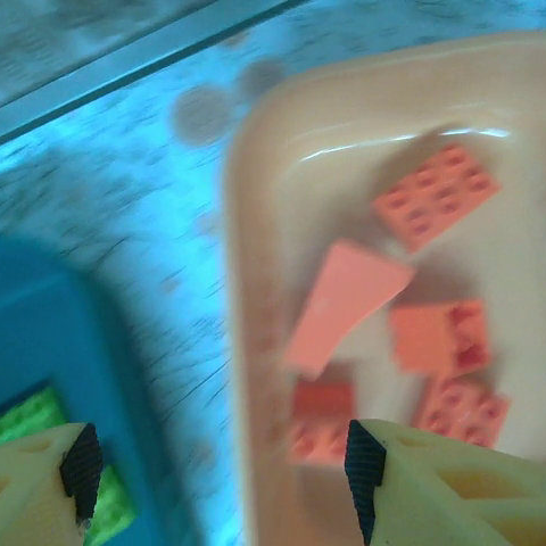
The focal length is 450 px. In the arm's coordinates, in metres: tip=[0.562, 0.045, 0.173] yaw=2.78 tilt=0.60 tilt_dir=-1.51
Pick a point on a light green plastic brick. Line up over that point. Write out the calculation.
Light green plastic brick: pixel (39, 414)
Going straight down, the gripper lands at: (297, 366)
Error right in the picture ≈ -0.156 m
Error up in the picture ≈ -0.030 m
Picture right, in the arm's axes = (cos(yaw), sin(yaw)) = (cos(2.78), sin(2.78)) = (-0.935, 0.354)
Picture up, in the arm's axes = (-sin(yaw), cos(yaw)) = (-0.354, -0.935)
Move = error right · picture right + error up · picture up = -0.156 · (-0.935, 0.354) + (-0.030) · (-0.354, -0.935) = (0.156, -0.027) m
Goal = tip + move = (0.562, 0.045) + (0.156, -0.027) = (0.718, 0.018) m
Length of the move = √(0.156² + (-0.027)²) = 0.158 m
Already lined up (within 0.02 m)? 0.158 ≥ 0.02, so no
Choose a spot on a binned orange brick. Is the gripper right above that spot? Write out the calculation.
Binned orange brick: pixel (448, 187)
Going straight down, the gripper lands at: (297, 366)
Error right in the picture ≈ 0.075 m
Error up in the picture ≈ 0.086 m
Picture right, in the arm's axes = (cos(yaw), sin(yaw)) = (cos(2.78), sin(2.78)) = (-0.935, 0.354)
Picture up, in the arm's axes = (-sin(yaw), cos(yaw)) = (-0.354, -0.935)
Move = error right · picture right + error up · picture up = 0.075 · (-0.935, 0.354) + 0.086 · (-0.354, -0.935) = (-0.101, -0.054) m
Goal = tip + move = (0.562, 0.045) + (-0.101, -0.054) = (0.461, -0.009) m
Length of the move = √((-0.101)² + (-0.054)²) = 0.115 m
Lined up (within 0.02 m)? 0.115 ≥ 0.02, so no
